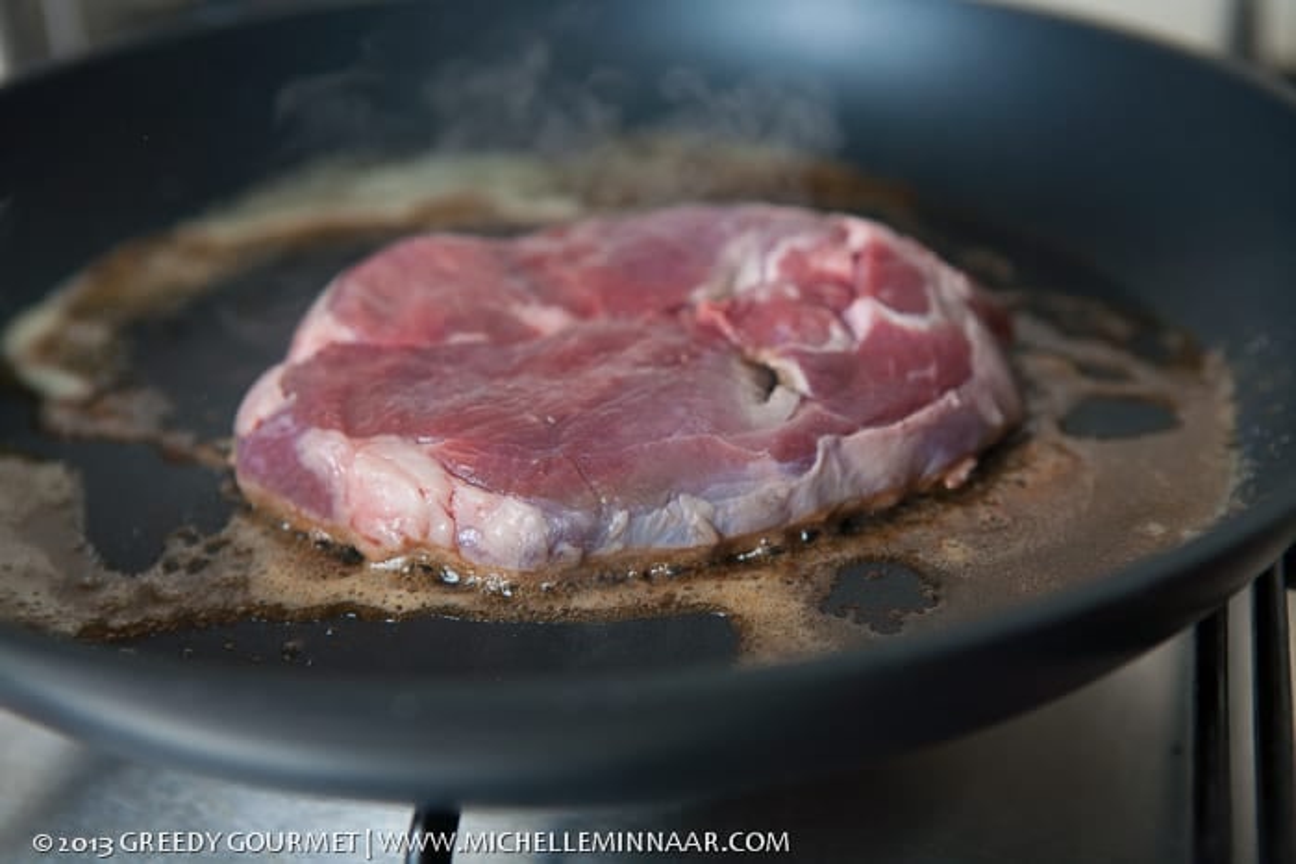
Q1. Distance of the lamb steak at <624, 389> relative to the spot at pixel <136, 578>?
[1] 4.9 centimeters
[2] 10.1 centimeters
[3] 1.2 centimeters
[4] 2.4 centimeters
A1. [2] 10.1 centimeters

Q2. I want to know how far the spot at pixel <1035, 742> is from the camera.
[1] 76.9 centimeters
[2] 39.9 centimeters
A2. [2] 39.9 centimeters

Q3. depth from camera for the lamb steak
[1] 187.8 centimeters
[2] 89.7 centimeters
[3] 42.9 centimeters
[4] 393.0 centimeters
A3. [3] 42.9 centimeters

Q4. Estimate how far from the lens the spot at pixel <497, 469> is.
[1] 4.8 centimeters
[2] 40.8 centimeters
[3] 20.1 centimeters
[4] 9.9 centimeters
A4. [2] 40.8 centimeters

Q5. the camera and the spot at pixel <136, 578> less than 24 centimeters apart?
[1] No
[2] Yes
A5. [1] No

